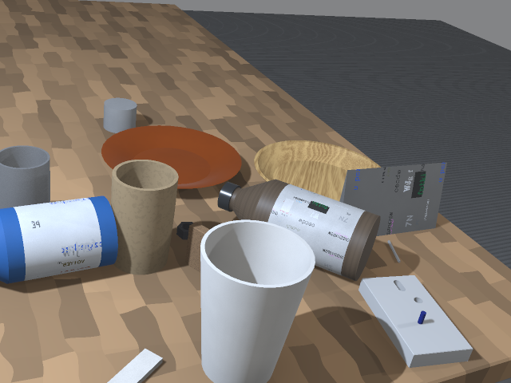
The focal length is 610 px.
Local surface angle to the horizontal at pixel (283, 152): 37 deg
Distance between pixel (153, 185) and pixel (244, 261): 5.8 in
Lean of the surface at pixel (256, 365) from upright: 7 deg
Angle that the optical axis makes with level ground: 29 deg
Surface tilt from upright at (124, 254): 3 deg
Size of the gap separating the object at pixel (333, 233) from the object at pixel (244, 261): 4.4 in
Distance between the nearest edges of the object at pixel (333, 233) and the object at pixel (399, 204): 0.7 in
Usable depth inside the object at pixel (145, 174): 3.6 in
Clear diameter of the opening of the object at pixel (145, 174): 2.1 in
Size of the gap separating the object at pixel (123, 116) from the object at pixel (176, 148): 0.9 in
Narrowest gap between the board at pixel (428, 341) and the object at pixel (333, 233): 0.2 in
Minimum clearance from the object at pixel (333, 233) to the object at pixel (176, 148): 1.6 in
